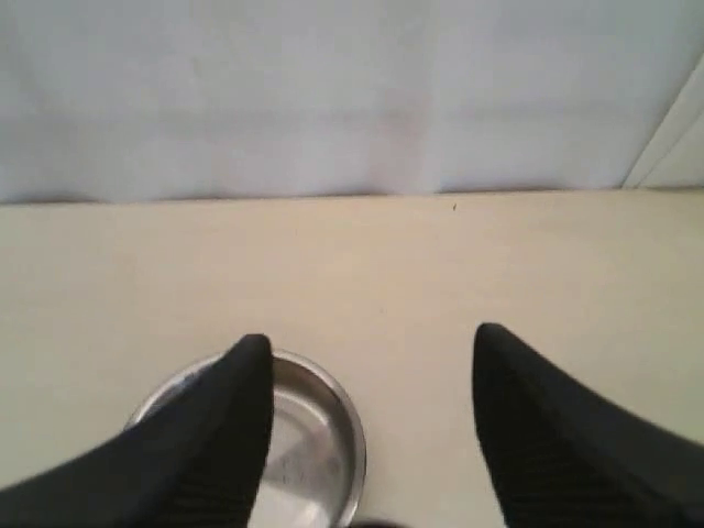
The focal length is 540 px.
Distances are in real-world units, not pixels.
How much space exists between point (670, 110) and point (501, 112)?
6.66 inches

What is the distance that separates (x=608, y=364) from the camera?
47.9 centimetres

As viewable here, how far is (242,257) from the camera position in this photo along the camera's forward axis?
1.863 feet

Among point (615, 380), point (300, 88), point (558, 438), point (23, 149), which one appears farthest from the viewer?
point (23, 149)

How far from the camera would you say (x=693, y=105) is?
542 mm

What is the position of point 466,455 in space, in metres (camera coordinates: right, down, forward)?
(0.091, 0.167, 0.427)

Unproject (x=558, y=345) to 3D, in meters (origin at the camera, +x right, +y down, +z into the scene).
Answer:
(0.187, 0.093, 0.492)

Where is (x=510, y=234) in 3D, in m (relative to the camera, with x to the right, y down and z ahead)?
(0.173, -0.008, 0.586)

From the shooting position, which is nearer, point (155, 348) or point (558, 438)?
point (558, 438)

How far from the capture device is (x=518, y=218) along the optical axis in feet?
1.98

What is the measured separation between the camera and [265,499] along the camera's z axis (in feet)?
1.33

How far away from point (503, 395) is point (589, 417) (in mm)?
23

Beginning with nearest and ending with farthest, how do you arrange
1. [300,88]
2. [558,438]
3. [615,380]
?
[558,438], [615,380], [300,88]

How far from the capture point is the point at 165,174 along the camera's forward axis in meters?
0.60

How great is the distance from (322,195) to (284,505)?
33.8 cm

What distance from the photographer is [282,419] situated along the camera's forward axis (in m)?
0.45

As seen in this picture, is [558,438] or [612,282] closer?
[558,438]

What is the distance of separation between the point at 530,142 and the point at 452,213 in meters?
0.11

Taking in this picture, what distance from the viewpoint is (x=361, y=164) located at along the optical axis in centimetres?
59.7

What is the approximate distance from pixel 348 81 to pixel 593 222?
308 mm

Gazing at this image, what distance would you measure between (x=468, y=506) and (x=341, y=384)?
136mm

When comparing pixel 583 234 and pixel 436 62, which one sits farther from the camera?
pixel 583 234

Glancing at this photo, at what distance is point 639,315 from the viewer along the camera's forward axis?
51.4 centimetres
